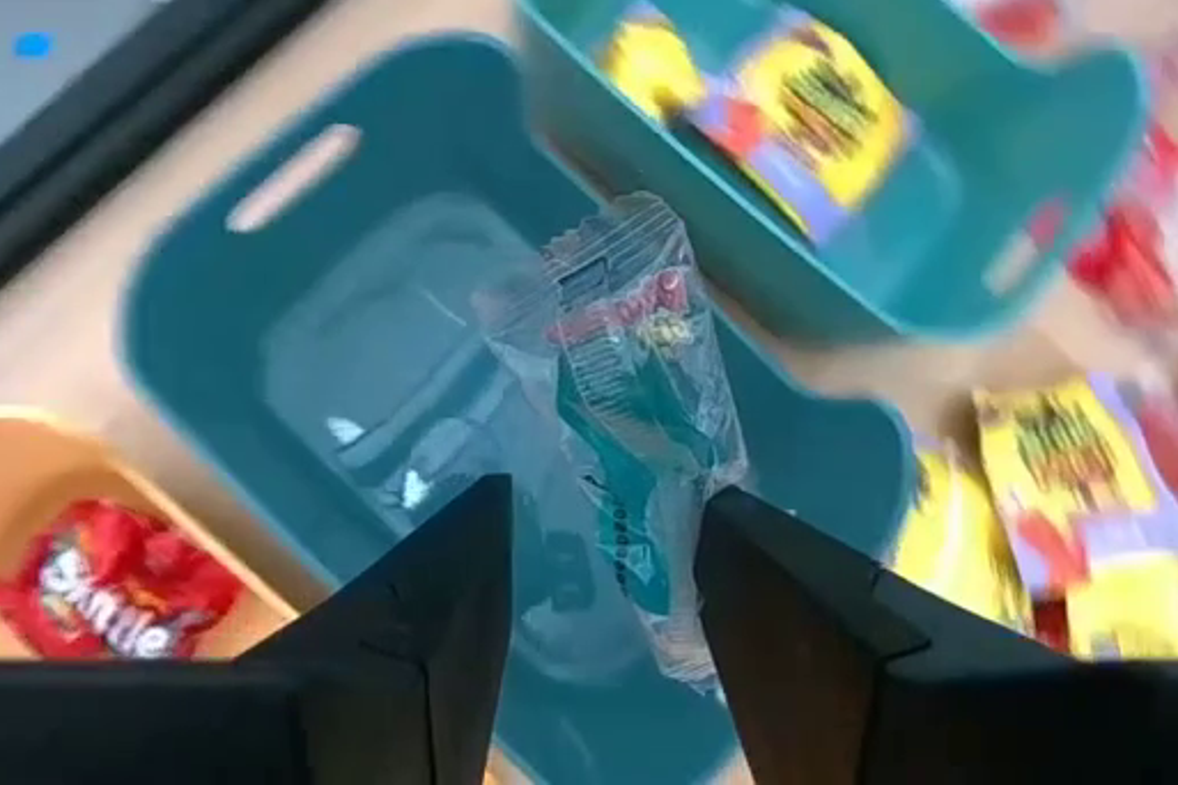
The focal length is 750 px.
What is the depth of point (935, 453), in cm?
29.2
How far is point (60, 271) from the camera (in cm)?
26.7
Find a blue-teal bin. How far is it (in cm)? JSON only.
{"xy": [931, 269], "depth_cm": 29.8}
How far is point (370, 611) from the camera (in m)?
0.065
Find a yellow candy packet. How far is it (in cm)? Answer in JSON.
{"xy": [956, 558], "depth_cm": 27.2}
